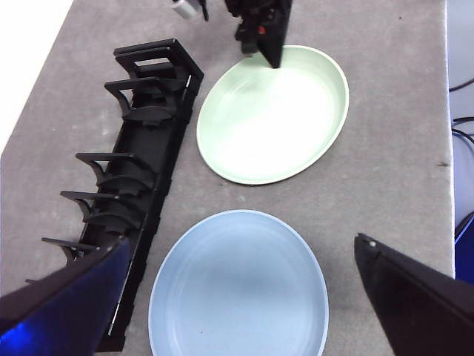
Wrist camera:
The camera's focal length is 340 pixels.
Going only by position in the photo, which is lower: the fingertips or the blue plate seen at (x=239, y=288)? The blue plate seen at (x=239, y=288).
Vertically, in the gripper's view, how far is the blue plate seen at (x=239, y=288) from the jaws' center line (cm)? down by 17.2
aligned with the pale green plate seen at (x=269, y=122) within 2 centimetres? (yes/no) No.
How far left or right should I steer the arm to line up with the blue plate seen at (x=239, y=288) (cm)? left by 0.3
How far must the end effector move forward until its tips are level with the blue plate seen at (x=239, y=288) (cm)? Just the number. 19.0
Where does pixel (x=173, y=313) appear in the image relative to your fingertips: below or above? Below.
